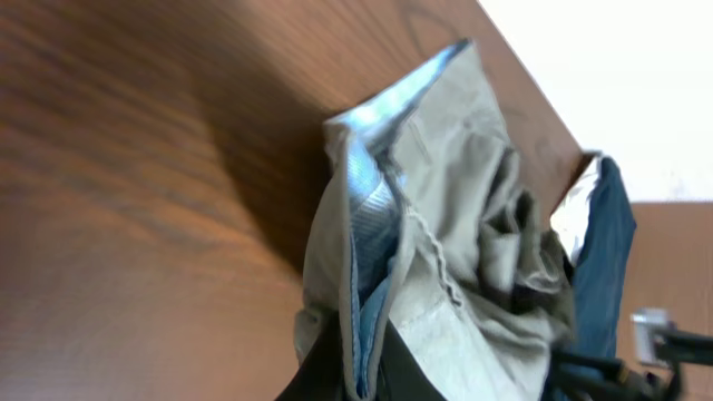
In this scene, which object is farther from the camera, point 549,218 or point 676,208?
point 676,208

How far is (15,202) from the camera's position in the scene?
5.84 inches

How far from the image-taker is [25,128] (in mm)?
150

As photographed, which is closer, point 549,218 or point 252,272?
point 252,272

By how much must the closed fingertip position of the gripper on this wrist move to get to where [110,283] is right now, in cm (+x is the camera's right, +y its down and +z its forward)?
(-11.8, 0.5, 7.6)

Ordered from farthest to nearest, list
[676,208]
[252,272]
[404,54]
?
[676,208], [404,54], [252,272]

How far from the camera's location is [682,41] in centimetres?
41.8

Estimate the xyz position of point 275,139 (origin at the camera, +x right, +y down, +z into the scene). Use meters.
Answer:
(-0.054, -0.040, 0.234)

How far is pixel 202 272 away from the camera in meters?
0.20

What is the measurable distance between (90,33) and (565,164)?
68.3 centimetres

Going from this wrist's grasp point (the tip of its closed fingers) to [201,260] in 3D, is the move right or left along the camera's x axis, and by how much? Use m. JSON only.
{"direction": "left", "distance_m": 0.087}

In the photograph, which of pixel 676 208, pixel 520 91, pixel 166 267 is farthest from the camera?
pixel 676 208

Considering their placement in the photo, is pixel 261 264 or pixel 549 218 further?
pixel 549 218

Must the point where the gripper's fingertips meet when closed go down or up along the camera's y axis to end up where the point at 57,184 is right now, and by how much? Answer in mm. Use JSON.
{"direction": "up", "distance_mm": 41}

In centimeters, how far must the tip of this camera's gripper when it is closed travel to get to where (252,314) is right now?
14.7

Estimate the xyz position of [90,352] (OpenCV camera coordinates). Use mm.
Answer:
(-125, 70, 166)

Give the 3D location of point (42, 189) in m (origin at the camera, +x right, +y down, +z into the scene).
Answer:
(-0.136, -0.005, 0.154)

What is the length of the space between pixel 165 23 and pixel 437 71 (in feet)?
0.80

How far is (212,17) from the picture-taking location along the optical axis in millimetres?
205

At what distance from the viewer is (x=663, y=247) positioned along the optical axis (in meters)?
0.81

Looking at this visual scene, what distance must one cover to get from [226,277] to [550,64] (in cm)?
50.4

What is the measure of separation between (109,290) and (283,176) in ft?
0.37

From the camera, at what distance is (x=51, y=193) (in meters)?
0.16

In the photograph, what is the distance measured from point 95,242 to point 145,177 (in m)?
0.04

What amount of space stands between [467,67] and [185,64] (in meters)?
0.28

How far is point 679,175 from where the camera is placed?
72.8 centimetres

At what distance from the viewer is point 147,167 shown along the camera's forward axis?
0.597ft
